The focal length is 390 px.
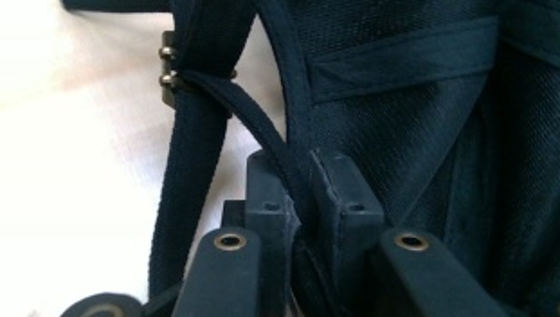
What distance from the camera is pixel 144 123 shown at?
12.9 centimetres

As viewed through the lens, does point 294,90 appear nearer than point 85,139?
Yes

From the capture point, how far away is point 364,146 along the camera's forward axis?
10.4cm

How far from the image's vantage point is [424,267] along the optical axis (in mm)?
65

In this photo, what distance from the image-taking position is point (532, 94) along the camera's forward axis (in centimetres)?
11.6

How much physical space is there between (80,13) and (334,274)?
0.432ft

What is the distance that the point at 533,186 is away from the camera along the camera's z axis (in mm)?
112

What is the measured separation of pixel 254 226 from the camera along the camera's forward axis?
0.08m

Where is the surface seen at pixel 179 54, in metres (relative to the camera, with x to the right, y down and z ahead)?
(-0.022, -0.023, 0.084)

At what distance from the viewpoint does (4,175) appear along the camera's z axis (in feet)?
0.38

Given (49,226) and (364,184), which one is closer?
(364,184)

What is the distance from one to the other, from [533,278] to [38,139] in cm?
15.3

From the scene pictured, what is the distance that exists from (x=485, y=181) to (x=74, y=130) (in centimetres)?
13.3

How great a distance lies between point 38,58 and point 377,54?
0.374 feet

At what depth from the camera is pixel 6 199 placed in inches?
4.42

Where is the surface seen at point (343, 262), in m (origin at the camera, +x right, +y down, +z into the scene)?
(0.012, 0.020, 0.076)

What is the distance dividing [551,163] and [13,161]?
15.7 cm

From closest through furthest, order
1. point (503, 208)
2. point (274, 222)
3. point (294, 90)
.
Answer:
1. point (274, 222)
2. point (294, 90)
3. point (503, 208)

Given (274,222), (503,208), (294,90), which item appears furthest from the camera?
(503,208)

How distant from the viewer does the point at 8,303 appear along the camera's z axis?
102 mm

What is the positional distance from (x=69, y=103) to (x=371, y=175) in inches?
3.95

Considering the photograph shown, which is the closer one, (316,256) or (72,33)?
(316,256)

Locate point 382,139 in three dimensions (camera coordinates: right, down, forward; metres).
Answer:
(0.026, -0.005, 0.103)
